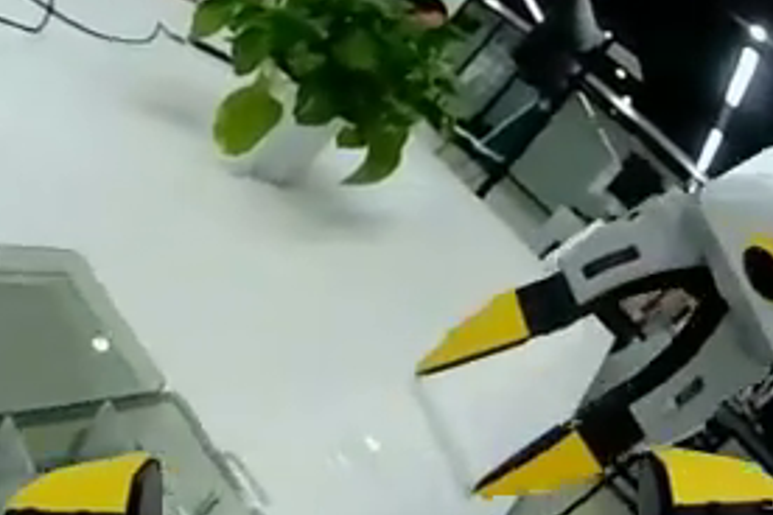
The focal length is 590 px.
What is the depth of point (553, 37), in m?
2.116
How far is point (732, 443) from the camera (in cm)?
233.8
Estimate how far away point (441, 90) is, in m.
0.739
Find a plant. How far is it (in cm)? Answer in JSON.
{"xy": [365, 71], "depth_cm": 67.8}
